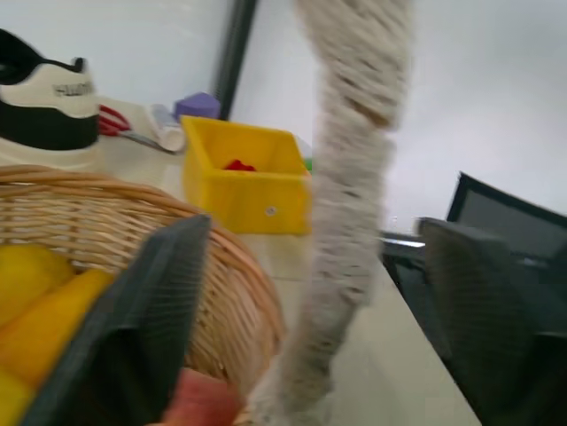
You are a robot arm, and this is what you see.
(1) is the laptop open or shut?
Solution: Open
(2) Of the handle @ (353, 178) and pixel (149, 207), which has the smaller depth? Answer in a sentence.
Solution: Between the handle @ (353, 178) and pixel (149, 207), the lens is nearest to the handle @ (353, 178).
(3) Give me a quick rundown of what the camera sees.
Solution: A wicker basket holding yellow and red items that look like fruit, with its pale wrapped handle rising between dark gripper fingers, and a yellow bin, a black and white shoe-like item, red-handled scissors and a laptop behind it.
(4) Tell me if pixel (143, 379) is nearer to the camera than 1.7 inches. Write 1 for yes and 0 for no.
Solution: 0
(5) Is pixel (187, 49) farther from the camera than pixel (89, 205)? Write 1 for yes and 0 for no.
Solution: 1
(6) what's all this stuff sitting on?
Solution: It's on a pale, light-coloured tabletop.
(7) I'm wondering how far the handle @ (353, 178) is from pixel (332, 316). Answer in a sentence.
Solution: Measured in 3D, the distance from pixel (332, 316) to the handle @ (353, 178) is 1.2 inches.
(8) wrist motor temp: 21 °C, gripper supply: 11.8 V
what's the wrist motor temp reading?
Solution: 21 °C
